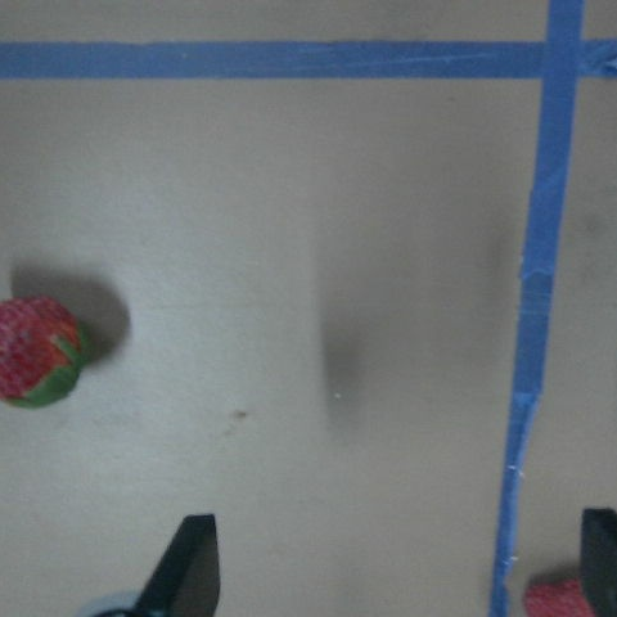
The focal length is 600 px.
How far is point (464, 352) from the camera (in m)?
0.19
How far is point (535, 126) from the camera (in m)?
0.17
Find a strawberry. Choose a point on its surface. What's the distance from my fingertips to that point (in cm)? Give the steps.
Where the fingertips would meet: pixel (395, 525), depth ≈ 16.0 cm
Strawberry: pixel (21, 346), depth ≈ 16.3 cm
Forward = object depth - fingertip depth = 16.3 - 16.0 = 0.3 cm
Right of the fingertips ≈ -10.2 cm
Down from the fingertips ≈ -4.8 cm
Distance = √(forward² + right² + down²) = √(0.3² + (-10.2)² + (-4.8)²) = 11.3 cm
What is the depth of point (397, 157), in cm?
17.6
